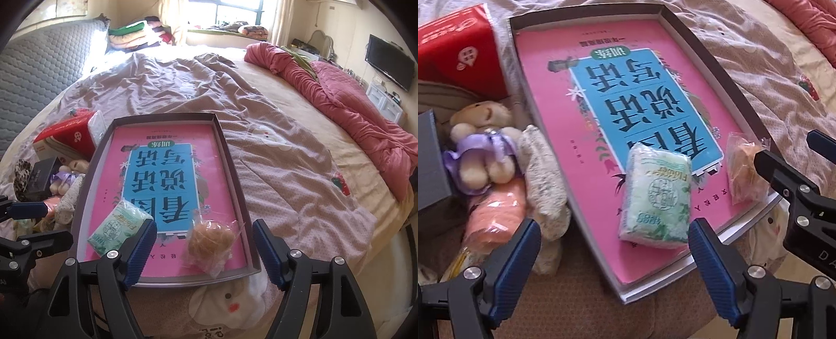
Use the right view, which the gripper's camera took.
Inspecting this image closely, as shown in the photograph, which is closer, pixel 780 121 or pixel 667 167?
pixel 667 167

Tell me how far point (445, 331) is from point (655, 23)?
44.2cm

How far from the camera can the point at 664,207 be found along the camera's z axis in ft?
0.606

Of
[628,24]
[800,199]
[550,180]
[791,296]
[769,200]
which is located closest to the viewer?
[791,296]

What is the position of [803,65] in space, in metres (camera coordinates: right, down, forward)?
(0.400, -0.224, 0.420)

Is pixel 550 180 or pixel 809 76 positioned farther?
pixel 809 76

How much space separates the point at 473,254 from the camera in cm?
14.3

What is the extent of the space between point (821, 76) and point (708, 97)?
42.9 cm

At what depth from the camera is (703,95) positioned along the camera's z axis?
0.287m

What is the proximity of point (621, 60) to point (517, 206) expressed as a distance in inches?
8.20

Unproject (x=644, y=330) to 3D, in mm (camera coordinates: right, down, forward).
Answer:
(16, 137, 180)

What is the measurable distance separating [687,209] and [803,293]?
125 millimetres

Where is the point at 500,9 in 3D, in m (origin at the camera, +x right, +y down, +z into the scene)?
(-0.185, -0.235, 0.277)

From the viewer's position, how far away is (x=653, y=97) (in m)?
0.261

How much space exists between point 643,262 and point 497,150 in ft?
0.449

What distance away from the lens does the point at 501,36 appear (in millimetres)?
255

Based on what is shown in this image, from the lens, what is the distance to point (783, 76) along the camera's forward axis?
1.199ft

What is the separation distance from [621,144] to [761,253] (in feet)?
0.631

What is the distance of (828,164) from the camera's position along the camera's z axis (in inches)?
12.07

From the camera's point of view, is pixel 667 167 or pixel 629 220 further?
pixel 667 167

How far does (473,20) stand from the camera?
159mm

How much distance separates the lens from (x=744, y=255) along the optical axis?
0.221 metres

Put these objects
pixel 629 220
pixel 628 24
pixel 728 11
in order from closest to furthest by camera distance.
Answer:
pixel 629 220 → pixel 628 24 → pixel 728 11
